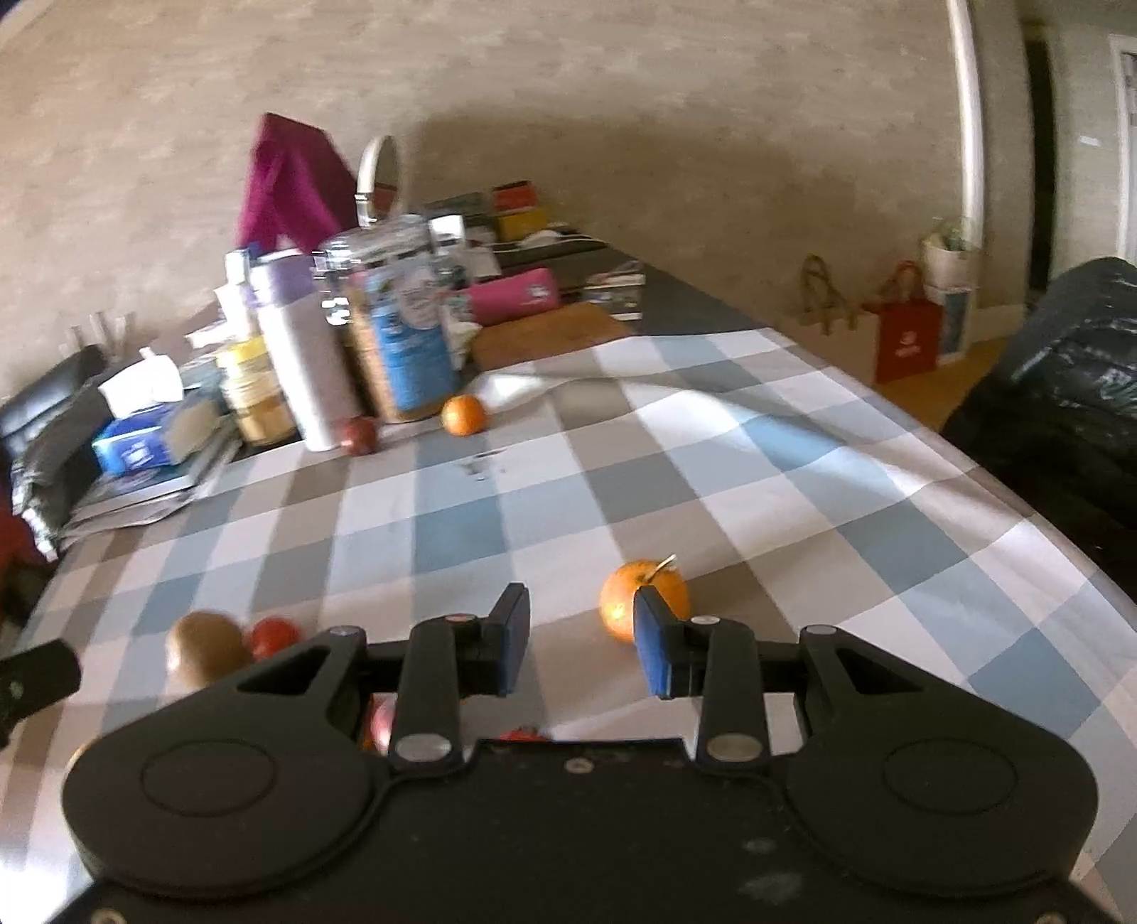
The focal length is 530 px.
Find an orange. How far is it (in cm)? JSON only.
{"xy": [463, 415], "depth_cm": 44.8}
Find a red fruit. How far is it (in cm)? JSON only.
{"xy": [274, 633], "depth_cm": 24.9}
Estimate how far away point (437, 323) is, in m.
0.473
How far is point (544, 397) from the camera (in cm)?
48.7
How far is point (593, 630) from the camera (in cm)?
26.6
